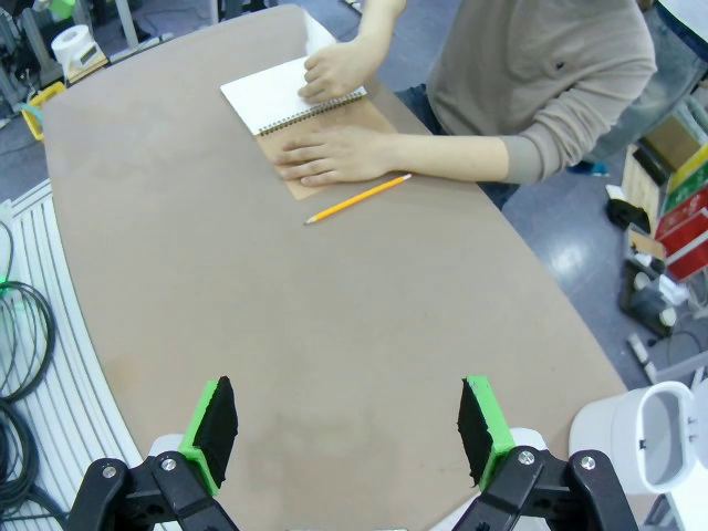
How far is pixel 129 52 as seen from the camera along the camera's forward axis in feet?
5.830

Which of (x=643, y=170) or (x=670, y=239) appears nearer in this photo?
(x=670, y=239)

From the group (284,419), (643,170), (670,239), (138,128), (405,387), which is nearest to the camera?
(284,419)

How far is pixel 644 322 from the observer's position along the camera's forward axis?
1.558 m

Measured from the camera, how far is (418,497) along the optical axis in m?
0.415

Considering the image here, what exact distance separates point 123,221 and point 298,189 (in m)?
0.259

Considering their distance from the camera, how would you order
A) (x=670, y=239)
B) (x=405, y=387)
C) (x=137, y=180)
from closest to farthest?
1. (x=405, y=387)
2. (x=137, y=180)
3. (x=670, y=239)

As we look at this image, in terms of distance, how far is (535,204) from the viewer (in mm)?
1774

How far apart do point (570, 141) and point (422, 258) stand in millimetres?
305

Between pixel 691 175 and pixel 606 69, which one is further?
pixel 691 175

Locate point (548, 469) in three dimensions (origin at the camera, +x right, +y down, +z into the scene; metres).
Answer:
(0.049, 0.049, 0.085)

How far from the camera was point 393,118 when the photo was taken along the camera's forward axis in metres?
0.640

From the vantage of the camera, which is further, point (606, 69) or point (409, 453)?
point (606, 69)

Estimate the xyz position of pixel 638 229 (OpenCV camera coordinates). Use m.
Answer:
(1.515, -0.242, 1.758)

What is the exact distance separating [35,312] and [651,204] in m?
2.734

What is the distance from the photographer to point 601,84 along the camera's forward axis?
487mm

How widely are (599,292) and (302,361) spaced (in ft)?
5.491

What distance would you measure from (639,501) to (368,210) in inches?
24.12

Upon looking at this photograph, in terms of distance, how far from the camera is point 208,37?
0.688m

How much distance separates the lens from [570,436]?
17.91 inches

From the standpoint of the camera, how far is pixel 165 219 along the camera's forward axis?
51.6 cm

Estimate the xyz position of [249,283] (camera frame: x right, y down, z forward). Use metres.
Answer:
(-0.132, 0.011, 0.495)

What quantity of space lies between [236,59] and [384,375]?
24.40 inches
